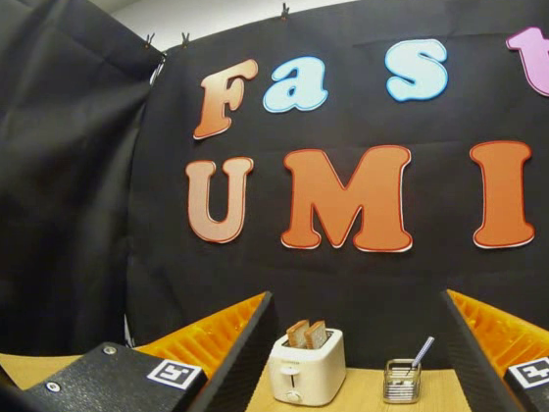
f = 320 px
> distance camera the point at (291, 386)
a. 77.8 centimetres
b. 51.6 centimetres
b
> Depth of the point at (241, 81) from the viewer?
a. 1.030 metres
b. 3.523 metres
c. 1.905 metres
a
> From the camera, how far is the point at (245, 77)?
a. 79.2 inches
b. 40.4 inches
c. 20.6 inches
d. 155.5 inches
b
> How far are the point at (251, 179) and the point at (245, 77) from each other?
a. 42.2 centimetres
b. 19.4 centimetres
a
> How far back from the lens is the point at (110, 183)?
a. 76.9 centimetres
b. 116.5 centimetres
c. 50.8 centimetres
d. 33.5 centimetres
b
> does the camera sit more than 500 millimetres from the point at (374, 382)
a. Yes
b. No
a
